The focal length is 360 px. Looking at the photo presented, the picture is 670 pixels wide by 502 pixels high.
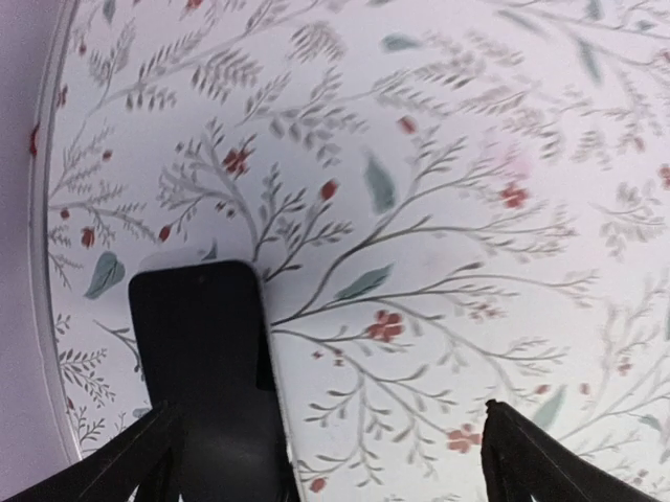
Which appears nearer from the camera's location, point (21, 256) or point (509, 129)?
point (509, 129)

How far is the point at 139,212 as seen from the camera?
167mm

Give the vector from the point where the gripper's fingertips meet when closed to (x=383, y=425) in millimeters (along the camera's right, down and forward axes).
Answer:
(25, 36, 66)

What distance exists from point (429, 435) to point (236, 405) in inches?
3.83

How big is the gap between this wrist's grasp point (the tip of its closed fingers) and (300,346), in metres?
0.070

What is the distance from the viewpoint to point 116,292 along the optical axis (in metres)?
0.166

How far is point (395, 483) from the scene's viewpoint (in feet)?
0.517

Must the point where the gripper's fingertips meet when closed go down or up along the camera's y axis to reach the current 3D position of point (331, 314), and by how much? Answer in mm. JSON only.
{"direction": "up", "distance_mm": 20}

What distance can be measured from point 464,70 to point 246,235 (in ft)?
0.462

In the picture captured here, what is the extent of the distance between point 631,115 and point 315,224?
210mm

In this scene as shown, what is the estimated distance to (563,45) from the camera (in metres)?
0.163

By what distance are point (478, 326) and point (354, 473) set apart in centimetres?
9.8

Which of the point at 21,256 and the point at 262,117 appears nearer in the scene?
the point at 262,117

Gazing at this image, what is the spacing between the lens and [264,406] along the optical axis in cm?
15.5

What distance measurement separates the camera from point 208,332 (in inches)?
6.16

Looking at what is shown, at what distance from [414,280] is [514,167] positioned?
0.255 feet

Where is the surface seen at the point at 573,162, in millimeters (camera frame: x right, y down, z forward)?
(131, -45, 160)

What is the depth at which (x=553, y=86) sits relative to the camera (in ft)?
0.532

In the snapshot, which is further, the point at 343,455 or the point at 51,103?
the point at 51,103

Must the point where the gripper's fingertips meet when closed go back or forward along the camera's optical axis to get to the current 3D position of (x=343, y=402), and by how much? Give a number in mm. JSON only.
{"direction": "forward", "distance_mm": 67}

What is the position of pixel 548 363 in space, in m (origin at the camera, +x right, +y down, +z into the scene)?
(0.114, 0.062, 0.157)

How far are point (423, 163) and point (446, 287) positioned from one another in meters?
0.059

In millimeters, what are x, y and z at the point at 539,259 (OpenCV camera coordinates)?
(105, 7, 160)

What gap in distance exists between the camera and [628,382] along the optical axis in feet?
0.506

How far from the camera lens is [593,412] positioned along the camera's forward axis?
0.508 ft
